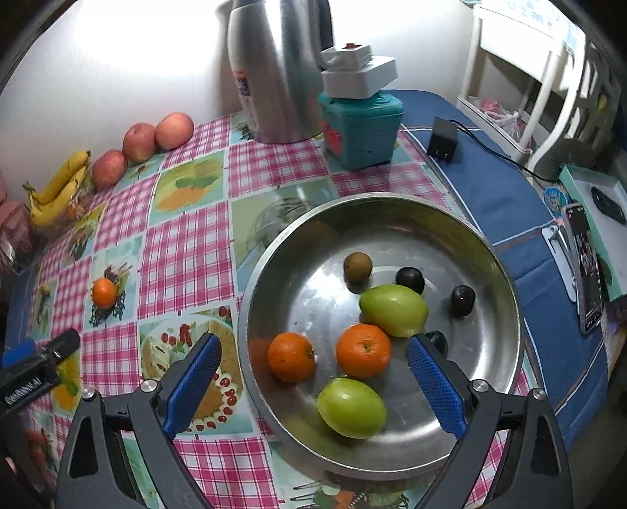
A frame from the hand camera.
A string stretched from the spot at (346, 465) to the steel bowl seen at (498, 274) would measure 7.7 in.
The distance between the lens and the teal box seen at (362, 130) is 8.5 in.
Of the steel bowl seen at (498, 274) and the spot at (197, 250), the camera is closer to the steel bowl seen at (498, 274).
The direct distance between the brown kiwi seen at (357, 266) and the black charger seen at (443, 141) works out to 8.7 in.
